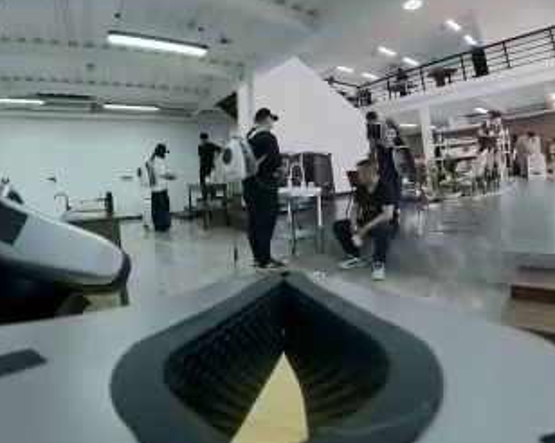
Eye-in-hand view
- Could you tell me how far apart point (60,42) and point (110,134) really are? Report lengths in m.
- Approx. 2.115 meters.
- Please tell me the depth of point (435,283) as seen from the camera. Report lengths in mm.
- Approx. 2034 millimeters.
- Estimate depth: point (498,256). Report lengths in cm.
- Approx. 169.7 centimeters.
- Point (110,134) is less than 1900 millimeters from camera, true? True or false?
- False.
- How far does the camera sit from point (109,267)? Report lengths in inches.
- Approx. 5.3 inches.
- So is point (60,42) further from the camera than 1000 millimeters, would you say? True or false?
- True.
